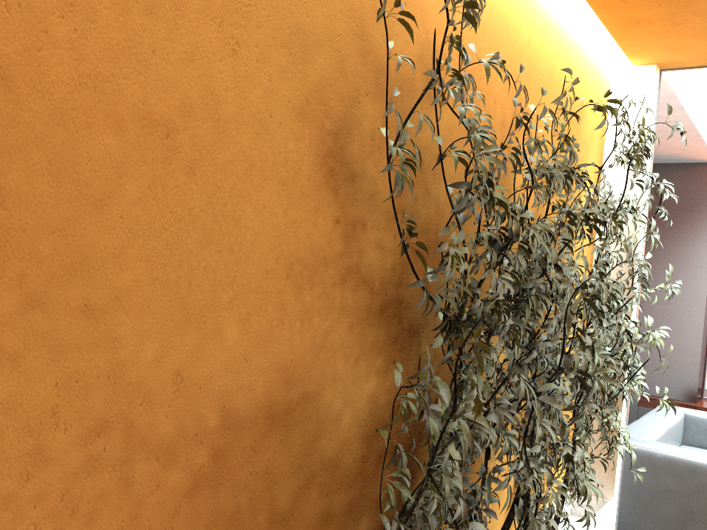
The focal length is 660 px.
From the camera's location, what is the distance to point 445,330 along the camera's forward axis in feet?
6.92

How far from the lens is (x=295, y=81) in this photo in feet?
5.46

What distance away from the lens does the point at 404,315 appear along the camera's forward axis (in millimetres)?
2206

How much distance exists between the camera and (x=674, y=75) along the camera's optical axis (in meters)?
4.38

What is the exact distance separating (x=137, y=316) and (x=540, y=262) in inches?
60.8

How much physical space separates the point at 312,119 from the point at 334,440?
927mm

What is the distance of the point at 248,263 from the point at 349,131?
0.53 meters

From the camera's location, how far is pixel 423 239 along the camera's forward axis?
2275 millimetres

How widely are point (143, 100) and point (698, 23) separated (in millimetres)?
3025

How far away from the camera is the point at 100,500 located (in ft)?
4.23

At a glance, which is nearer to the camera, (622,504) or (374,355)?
(374,355)

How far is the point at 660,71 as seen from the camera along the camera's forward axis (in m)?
3.99

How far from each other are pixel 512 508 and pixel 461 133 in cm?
159

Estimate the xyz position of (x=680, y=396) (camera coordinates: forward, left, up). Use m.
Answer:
(6.59, -3.27, -1.32)

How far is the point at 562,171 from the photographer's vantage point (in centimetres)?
240

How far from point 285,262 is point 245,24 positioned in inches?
22.9

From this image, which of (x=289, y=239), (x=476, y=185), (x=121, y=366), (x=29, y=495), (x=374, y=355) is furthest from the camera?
(x=374, y=355)

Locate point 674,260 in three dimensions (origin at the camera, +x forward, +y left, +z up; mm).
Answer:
(6690, -3257, 45)

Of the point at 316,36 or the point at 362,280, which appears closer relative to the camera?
the point at 316,36

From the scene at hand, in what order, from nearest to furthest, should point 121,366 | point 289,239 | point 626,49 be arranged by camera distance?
point 121,366 → point 289,239 → point 626,49

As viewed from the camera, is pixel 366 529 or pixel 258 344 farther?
pixel 366 529

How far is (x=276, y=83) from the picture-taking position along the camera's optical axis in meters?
1.61

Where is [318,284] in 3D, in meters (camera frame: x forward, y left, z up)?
(1.81, 0.10, -0.06)
